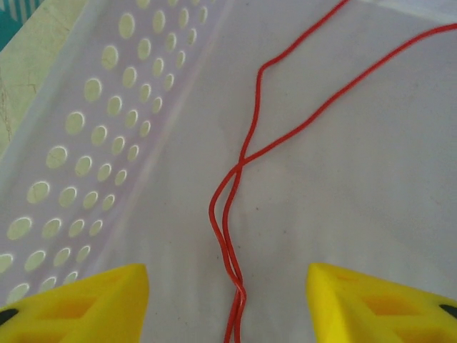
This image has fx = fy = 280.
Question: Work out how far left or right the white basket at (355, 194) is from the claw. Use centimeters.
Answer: right: 7.0 centimeters

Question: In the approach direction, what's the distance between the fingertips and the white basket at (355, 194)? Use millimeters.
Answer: 62 millimeters

